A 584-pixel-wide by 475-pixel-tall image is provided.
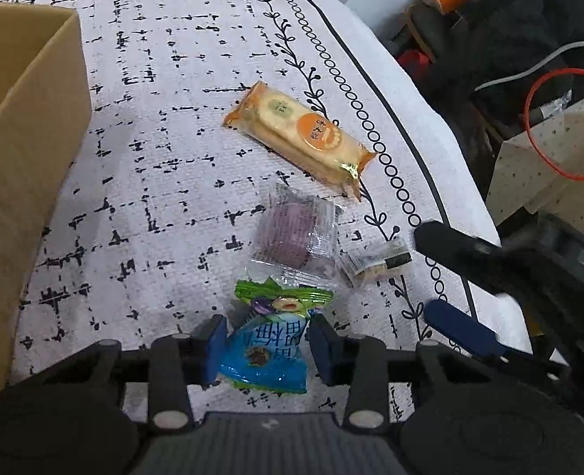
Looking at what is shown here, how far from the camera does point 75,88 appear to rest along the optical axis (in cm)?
12.5

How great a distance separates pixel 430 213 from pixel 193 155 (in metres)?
0.182

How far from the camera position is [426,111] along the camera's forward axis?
0.300 metres

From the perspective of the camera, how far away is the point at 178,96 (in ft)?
0.676

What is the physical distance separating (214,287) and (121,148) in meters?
0.103

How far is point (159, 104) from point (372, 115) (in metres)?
0.172

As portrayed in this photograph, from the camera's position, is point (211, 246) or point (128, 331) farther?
point (211, 246)

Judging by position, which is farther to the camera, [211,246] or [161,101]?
[161,101]

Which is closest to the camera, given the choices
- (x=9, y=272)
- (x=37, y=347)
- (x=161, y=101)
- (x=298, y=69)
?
(x=9, y=272)

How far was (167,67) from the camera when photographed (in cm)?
21.4

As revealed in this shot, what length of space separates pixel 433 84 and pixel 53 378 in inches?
27.66

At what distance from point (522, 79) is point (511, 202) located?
0.248 m

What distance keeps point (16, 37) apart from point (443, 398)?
0.218 metres

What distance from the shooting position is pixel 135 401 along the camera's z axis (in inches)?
5.27

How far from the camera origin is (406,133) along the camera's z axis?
0.892 feet

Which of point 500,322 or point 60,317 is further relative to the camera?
point 500,322

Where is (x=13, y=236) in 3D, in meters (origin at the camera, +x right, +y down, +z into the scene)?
(-0.116, -0.001, 0.104)

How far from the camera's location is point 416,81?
595 millimetres

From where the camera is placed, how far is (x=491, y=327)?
9.64 inches

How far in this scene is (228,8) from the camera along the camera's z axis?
10.34 inches

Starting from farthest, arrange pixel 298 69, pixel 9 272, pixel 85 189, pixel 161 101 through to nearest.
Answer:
pixel 298 69
pixel 161 101
pixel 85 189
pixel 9 272

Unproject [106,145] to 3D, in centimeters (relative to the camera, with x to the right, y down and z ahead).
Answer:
(-11.3, -5.7, 17.7)

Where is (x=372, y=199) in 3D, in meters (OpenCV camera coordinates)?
(0.059, -0.028, 0.240)
